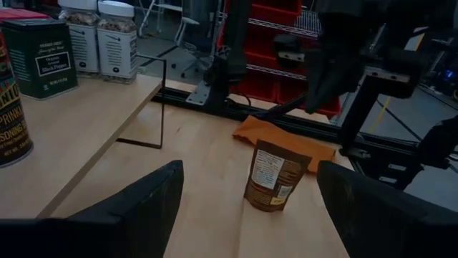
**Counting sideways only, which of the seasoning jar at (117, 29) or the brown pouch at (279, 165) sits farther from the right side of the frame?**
The seasoning jar.

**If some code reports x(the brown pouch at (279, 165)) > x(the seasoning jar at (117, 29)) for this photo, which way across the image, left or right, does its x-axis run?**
Right.

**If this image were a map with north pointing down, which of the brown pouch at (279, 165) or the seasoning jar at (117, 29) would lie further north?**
The brown pouch.

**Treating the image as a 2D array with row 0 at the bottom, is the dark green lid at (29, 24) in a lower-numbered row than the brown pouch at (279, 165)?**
No.

